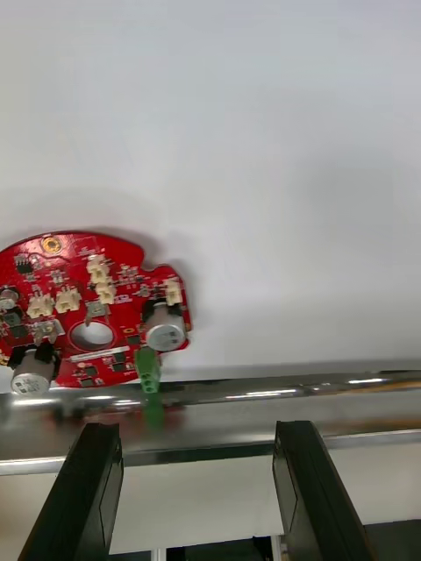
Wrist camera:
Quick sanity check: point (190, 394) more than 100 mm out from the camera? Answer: yes
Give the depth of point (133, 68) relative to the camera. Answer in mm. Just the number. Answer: 119
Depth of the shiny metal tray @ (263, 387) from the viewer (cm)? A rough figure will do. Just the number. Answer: 19
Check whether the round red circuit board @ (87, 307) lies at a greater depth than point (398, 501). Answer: no
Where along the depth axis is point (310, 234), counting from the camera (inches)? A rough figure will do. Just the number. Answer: 6
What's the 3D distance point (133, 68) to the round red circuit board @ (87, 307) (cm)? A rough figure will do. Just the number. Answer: 9
